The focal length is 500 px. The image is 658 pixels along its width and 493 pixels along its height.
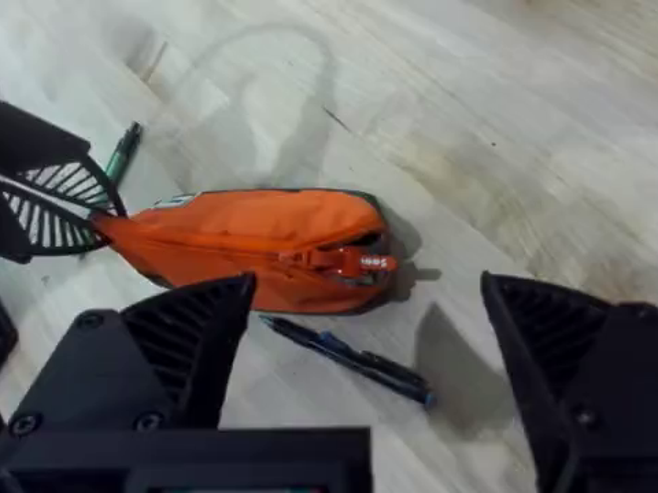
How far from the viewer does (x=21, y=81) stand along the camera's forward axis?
24.16 inches

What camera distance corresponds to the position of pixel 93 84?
1.791 ft

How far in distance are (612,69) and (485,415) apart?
0.228m

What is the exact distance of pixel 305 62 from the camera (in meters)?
0.411

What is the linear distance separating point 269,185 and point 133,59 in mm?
229

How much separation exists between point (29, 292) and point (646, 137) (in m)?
0.580

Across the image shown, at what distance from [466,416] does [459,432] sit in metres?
0.011

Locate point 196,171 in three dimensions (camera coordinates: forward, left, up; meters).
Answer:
(0.456, 0.117, 0.067)

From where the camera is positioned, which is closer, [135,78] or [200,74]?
[200,74]

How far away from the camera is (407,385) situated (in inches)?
12.82

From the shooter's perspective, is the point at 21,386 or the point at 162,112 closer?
the point at 162,112

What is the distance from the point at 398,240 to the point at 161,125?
271mm

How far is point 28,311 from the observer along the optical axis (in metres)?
0.550

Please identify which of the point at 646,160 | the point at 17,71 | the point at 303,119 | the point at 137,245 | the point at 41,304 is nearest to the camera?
the point at 646,160

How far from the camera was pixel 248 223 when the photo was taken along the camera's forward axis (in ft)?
1.039

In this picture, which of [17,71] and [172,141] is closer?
[172,141]

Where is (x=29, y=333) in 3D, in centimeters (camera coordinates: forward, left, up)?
(54.3, 30.8, -9.0)

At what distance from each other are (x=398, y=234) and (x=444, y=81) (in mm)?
114

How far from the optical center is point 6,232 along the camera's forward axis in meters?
0.319

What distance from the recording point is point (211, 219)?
12.91 inches

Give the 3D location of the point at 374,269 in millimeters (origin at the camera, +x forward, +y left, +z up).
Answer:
(295, -27, -13)

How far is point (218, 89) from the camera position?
1.496 feet

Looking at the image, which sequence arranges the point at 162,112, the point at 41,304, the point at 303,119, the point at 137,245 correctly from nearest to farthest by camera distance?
the point at 137,245 → the point at 303,119 → the point at 162,112 → the point at 41,304
